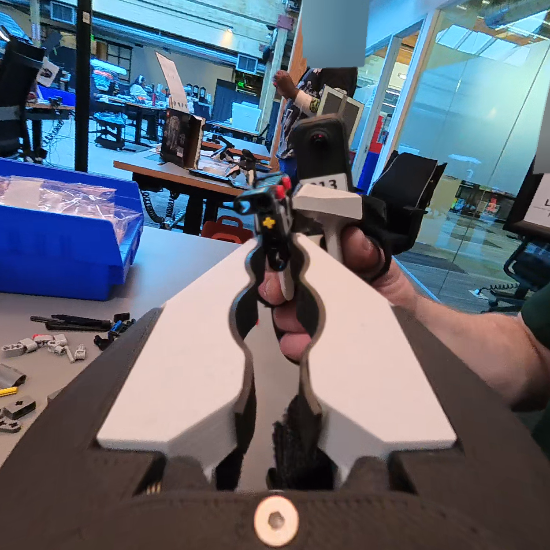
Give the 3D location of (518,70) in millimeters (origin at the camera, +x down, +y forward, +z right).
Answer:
(-1557, 2691, 1861)

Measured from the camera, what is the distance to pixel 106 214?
1.683ft

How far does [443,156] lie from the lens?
3345mm

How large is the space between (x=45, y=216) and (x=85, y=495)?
365 mm

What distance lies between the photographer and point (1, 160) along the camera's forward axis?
49.9 cm

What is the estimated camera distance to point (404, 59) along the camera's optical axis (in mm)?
4641

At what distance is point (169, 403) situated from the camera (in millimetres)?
70

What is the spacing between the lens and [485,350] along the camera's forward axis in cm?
35.7

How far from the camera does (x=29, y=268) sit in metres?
0.377

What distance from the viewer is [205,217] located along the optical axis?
2685 millimetres

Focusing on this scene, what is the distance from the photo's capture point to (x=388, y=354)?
8.0 centimetres

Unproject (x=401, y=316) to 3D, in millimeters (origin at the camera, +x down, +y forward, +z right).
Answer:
(11, 91, 32)

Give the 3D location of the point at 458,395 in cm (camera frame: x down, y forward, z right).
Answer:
(2.4, 7.0, 3.7)
